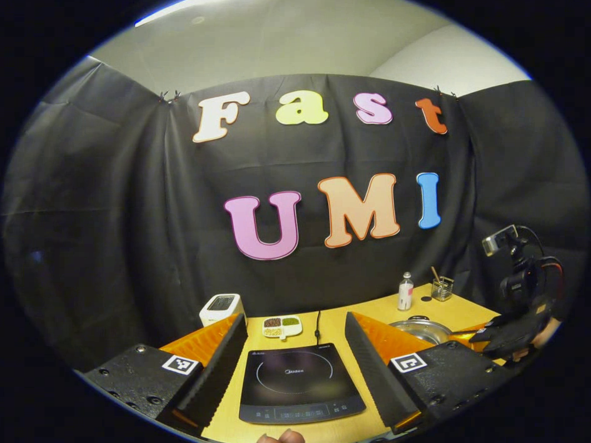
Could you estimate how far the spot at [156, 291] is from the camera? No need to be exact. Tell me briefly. Maybe 65 cm.
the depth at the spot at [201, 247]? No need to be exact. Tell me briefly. Close to 78 cm.
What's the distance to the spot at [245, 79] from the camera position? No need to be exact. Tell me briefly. The camera is 74 cm from the spot at [245, 79].
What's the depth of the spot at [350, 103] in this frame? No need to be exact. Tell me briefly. 72 cm, roughly.
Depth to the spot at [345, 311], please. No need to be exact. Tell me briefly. It's about 74 cm away.
